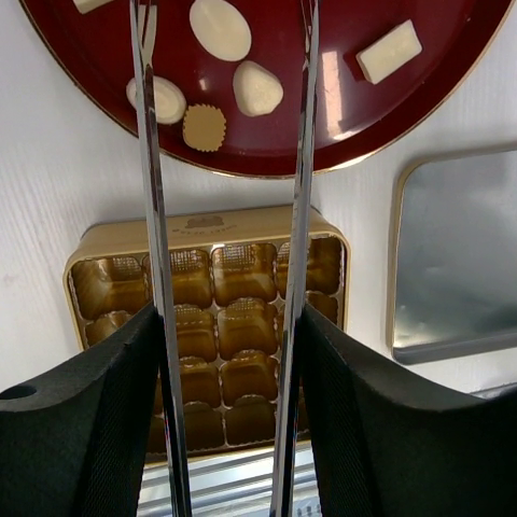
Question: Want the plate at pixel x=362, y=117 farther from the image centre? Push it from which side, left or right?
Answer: left

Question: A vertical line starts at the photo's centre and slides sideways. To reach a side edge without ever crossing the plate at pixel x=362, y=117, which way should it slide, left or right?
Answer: left

